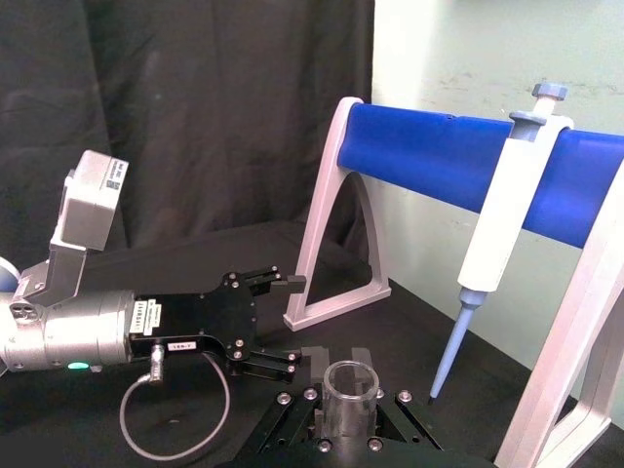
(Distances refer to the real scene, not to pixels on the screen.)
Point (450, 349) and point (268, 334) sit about 25.3 centimeters from each other.
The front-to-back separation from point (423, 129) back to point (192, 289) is 24.8 centimeters.
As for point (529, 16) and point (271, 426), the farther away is point (529, 16).
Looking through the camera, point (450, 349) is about 29.1 centimeters away.
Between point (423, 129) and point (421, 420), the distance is 27.1 centimeters.
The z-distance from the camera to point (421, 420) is 12.6 centimeters.
